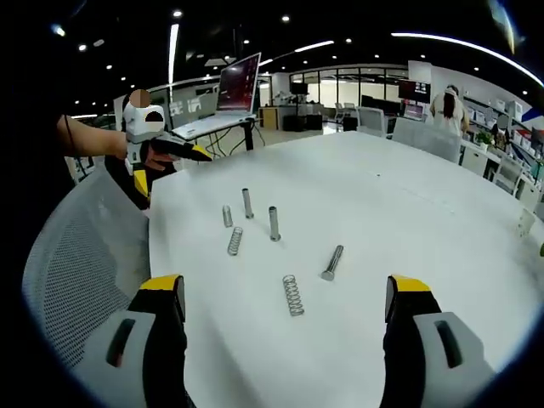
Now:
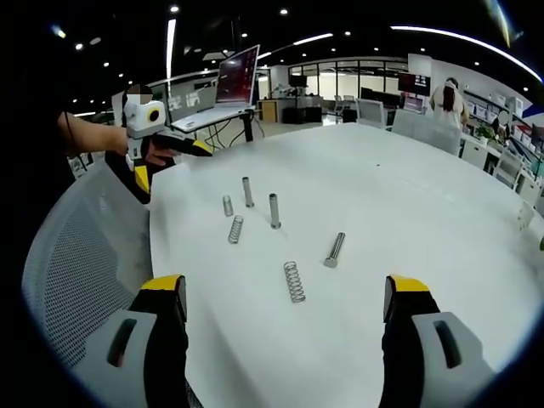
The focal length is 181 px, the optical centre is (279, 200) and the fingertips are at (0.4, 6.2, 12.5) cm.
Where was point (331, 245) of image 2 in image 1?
[329, 257]
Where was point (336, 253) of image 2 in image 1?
[333, 266]
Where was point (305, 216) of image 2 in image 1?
[304, 228]
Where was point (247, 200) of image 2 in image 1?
[247, 211]
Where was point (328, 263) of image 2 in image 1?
[325, 276]
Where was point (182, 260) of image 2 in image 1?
[182, 268]
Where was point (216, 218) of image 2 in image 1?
[215, 228]
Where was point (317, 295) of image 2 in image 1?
[315, 308]
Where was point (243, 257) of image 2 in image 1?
[243, 269]
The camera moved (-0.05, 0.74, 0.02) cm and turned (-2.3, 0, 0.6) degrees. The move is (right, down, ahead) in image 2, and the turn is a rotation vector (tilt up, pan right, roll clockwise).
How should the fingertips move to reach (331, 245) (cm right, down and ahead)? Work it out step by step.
Match in image 1: (329, 257)
Lens distortion: small
With the camera's turn undone = (329, 257) rotated by (2.3, 0, -0.6) degrees = (329, 249)
Shift in y = 249 − 245 = 4 px, too small to triangulate
Depth ≈ 24.5 cm
Right of the camera ≈ 7.4 cm
Down from the camera ≈ 6.3 cm
From the fingertips = (right, down, depth) − fingertips = (7.4, 6.3, 24.5) − (0.4, 6.2, 12.5) = (7.0, 0.1, 12.0) cm
Would the fingertips close on that exact spot? no
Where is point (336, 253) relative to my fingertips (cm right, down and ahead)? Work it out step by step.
Match in image 1: (333, 266)
Lens distortion: small
With the camera's turn undone = (333, 266) rotated by (2.3, 0, -0.6) degrees = (333, 257)
Shift in y = 257 − 253 = 4 px, too small to triangulate
Depth ≈ 22.3 cm
Right of the camera ≈ 7.5 cm
Down from the camera ≈ 7.0 cm
From the fingertips = (right, down, depth) − fingertips = (7.5, 7.0, 22.3) − (0.4, 6.2, 12.5) = (7.1, 0.8, 9.8) cm
Would the fingertips close on that exact spot? no
